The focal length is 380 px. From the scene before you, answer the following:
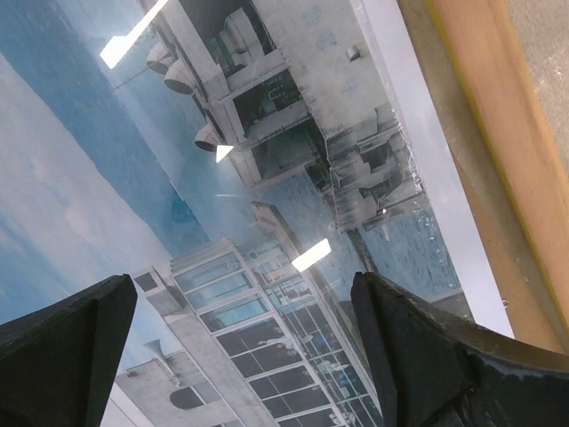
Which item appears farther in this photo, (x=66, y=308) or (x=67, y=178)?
(x=67, y=178)

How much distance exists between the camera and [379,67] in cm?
14.3

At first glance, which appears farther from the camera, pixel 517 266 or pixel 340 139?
pixel 517 266

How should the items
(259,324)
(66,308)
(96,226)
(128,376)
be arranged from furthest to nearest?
(128,376)
(259,324)
(96,226)
(66,308)

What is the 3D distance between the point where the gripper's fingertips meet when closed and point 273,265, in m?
0.035

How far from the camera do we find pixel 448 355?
83mm

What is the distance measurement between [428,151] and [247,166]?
7.4 centimetres

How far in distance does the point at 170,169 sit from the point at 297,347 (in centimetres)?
11.3

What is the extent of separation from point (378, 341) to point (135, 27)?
0.470ft

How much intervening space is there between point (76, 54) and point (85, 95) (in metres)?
0.015

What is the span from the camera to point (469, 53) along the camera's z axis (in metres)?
0.141

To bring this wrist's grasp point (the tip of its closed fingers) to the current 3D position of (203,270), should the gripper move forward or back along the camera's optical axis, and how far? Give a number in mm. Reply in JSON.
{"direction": "forward", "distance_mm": 36}

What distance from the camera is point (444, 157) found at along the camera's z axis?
0.156 metres

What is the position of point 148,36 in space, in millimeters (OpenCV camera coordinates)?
(-51, -66, 140)

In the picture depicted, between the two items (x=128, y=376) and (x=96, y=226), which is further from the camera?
(x=128, y=376)

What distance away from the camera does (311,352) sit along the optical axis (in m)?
0.203

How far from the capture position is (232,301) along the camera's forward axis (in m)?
0.191

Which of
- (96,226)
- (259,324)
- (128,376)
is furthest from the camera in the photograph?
(128,376)

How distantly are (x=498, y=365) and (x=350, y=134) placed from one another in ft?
0.344

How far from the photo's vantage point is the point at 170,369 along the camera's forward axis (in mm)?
213

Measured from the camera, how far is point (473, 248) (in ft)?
0.568

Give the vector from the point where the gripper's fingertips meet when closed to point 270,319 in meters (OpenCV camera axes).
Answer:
(0.008, 0.028, 0.048)

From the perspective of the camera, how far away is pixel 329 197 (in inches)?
6.50

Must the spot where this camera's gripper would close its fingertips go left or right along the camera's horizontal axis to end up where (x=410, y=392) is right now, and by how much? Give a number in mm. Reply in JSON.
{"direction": "right", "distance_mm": 50}

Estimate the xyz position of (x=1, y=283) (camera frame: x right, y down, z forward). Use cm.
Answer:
(-15.0, 3.7, 19.3)

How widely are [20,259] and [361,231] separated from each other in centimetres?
16.9

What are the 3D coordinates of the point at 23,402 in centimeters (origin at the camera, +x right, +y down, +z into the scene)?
(-5.6, 4.1, 7.8)
